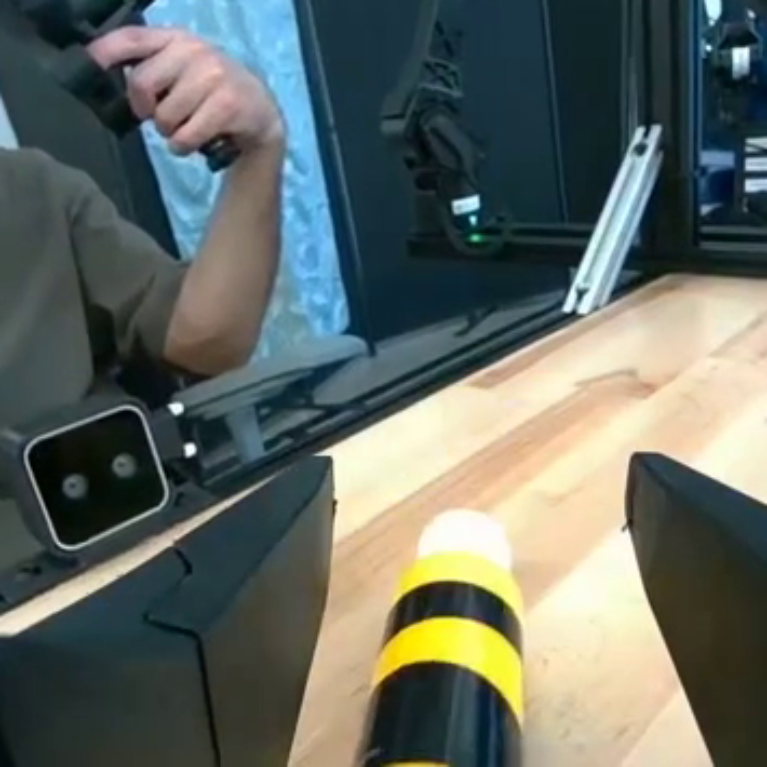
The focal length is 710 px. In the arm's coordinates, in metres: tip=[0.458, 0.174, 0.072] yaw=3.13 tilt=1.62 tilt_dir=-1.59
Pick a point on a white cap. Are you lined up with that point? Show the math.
White cap: pixel (465, 530)
Where the gripper would land if it went straight down: below the image
Gap right in the image ~ -0.007 m
Gap up in the image ~ 0.069 m
Image right, in the arm's axes = (cos(yaw), sin(yaw)) = (cos(3.13), sin(3.13)) = (-1.000, 0.012)
Image up, in the arm's axes = (-sin(yaw), cos(yaw)) = (-0.012, -1.000)
Move = gap right * image right + gap up * image up = -0.007 * (-1.000, 0.012) + 0.069 * (-0.012, -1.000) = (0.006, -0.069) m
New position = tip + move = (0.458, 0.174) + (0.006, -0.069) = (0.464, 0.105) m
Distance to move = sqrt(0.006**2 + (-0.069)**2) = 0.069 m
Lined up (within 0.02 m)? 0.069 >= 0.02, so no
